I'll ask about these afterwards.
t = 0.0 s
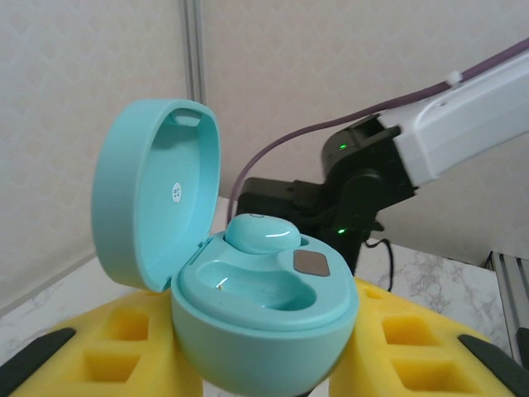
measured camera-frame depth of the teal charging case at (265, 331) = 5.2 centimeters
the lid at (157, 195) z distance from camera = 7.5 centimeters
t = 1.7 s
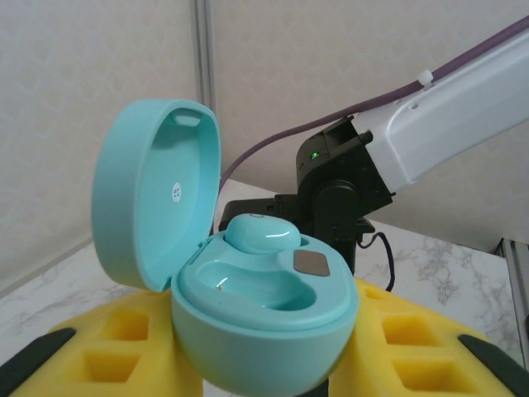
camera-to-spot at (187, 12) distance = 72.1 centimeters
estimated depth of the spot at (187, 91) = 79.4 centimeters
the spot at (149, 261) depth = 7.1 centimeters
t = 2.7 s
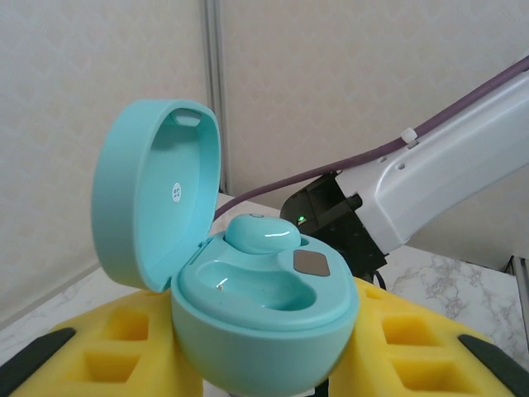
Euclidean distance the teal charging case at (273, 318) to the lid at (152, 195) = 4.2 centimeters
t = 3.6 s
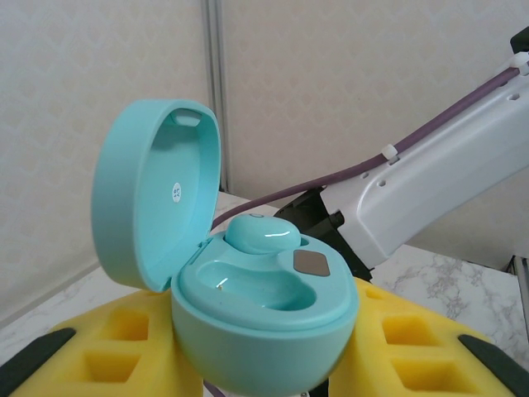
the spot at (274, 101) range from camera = 79.0 centimeters
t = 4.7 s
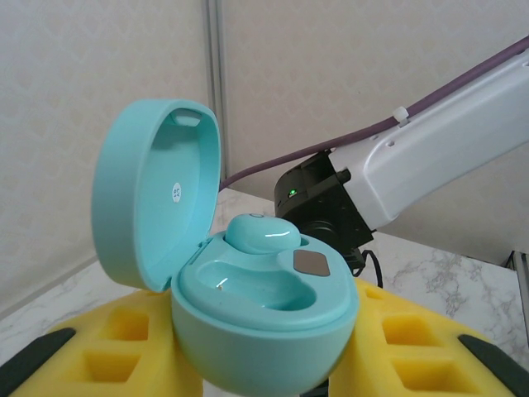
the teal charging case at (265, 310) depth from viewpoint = 5.5 centimeters
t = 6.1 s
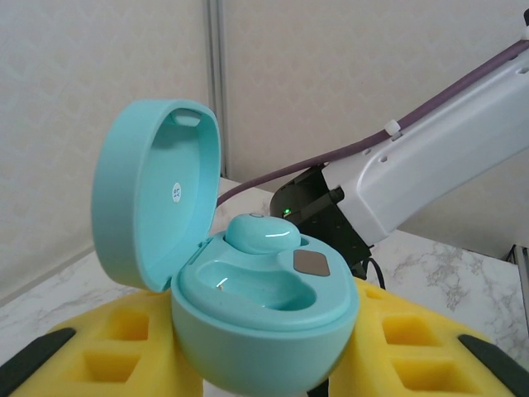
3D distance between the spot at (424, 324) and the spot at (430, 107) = 19.6 centimeters
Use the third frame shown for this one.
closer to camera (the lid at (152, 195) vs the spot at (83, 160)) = the lid at (152, 195)
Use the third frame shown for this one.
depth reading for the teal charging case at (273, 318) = 6.2 centimeters
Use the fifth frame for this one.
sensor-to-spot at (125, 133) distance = 5.2 centimeters
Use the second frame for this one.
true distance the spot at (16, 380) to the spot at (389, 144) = 22.7 centimeters
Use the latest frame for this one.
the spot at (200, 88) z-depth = 80.7 centimeters
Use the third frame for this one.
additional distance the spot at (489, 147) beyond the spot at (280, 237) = 11.7 centimeters
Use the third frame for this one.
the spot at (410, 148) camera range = 22.7 centimeters
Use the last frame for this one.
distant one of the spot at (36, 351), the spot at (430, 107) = the spot at (430, 107)
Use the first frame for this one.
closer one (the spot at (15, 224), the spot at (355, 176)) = the spot at (355, 176)
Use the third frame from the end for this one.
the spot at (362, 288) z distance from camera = 8.5 centimeters
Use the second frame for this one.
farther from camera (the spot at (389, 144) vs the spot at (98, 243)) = the spot at (389, 144)
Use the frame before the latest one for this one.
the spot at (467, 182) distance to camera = 64.0 centimeters
